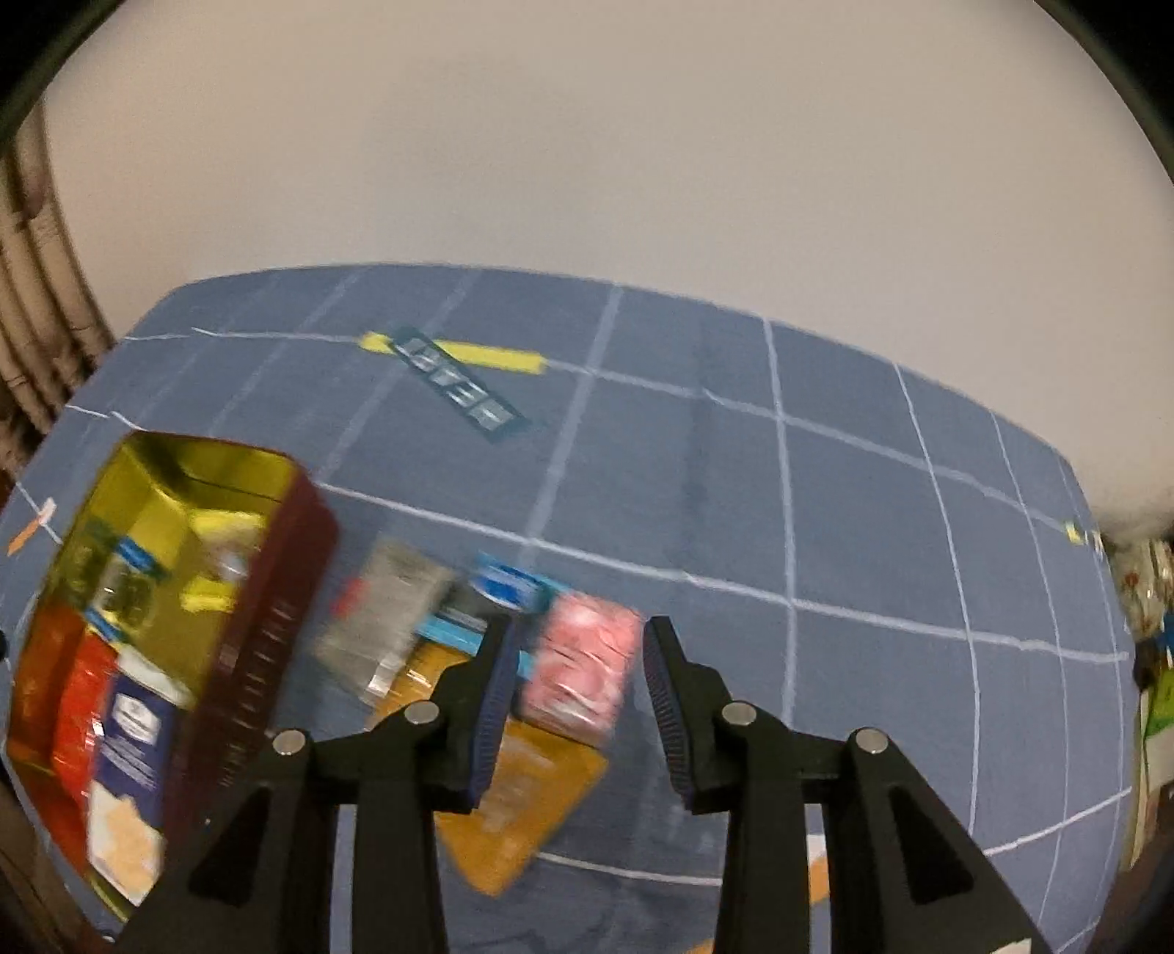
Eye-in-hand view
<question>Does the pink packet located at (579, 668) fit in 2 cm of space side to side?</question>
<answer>nope</answer>
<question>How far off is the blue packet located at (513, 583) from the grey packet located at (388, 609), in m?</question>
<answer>0.048 m</answer>
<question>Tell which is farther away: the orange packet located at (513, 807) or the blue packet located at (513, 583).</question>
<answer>the blue packet</answer>
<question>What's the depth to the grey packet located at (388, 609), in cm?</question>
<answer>15.2 cm</answer>
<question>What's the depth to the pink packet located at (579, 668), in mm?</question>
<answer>145 mm</answer>
